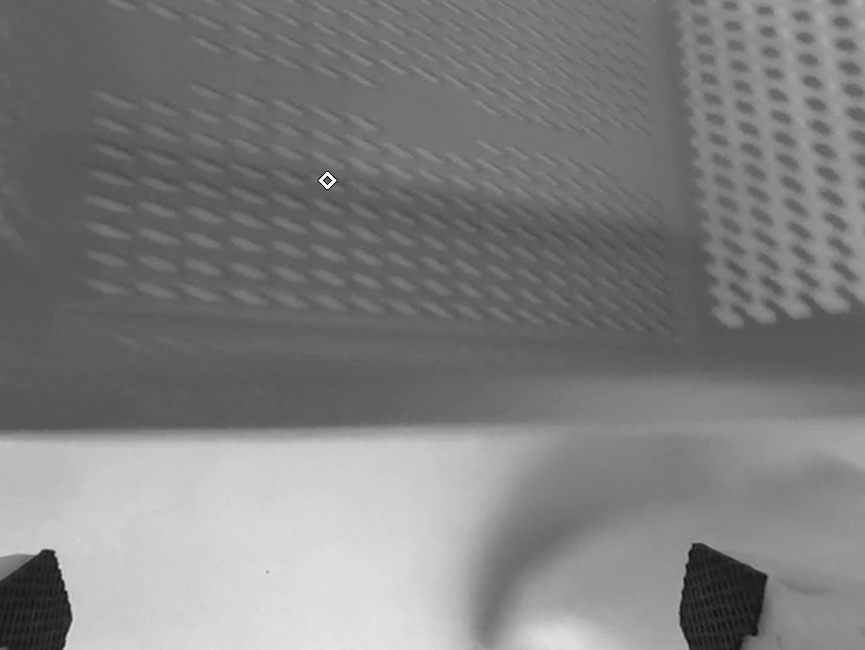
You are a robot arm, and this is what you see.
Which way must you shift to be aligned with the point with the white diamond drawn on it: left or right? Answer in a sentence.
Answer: With the gripper as reference, the point with the white diamond drawn on it sits to the left.
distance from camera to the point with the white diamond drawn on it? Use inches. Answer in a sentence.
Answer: The camera's distance to the point with the white diamond drawn on it comes out to 9.9 inches.
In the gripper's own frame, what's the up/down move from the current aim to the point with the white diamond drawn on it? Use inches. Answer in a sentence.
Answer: In gripper coordinates, the vertical delta from the gripper's pointing axis to the point with the white diamond drawn on it is 0.6 inches up.
